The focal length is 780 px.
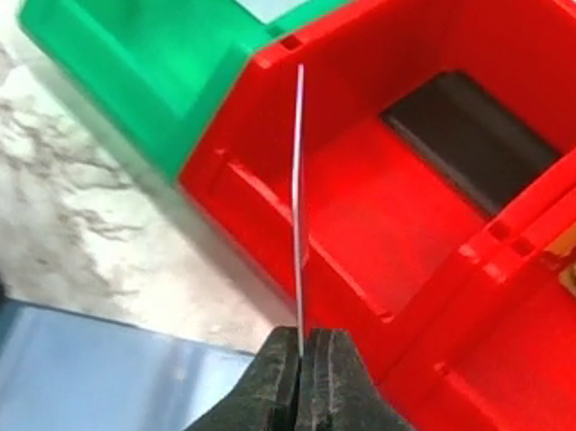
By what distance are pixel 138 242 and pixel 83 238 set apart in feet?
0.076

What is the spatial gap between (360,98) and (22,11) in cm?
16.3

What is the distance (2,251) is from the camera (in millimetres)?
343

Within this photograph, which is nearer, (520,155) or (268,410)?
(268,410)

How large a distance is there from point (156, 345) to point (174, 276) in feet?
0.121

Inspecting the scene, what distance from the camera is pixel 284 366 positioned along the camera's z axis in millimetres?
118

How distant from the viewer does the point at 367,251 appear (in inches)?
13.82

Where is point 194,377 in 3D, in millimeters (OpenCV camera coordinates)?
(-37, 65, 312)

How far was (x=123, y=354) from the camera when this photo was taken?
31.0cm

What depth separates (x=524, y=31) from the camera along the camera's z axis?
14.35 inches

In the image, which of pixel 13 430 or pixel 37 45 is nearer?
pixel 13 430

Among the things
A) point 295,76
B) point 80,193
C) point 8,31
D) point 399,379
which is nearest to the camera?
point 399,379

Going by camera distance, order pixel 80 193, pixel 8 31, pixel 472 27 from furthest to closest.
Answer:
pixel 8 31
pixel 472 27
pixel 80 193

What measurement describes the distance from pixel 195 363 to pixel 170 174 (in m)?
0.080

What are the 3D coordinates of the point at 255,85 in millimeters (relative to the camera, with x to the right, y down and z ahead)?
(-12, -50, 310)

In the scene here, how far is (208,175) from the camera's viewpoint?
0.322 meters

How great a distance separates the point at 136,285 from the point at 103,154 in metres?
0.073

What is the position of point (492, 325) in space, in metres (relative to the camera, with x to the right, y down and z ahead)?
(0.084, 0.045, 0.315)

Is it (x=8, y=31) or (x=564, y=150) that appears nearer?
(x=564, y=150)

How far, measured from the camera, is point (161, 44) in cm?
41.4

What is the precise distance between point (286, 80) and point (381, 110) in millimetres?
89

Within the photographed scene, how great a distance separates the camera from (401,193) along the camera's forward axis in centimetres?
37.0

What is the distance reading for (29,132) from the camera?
380mm
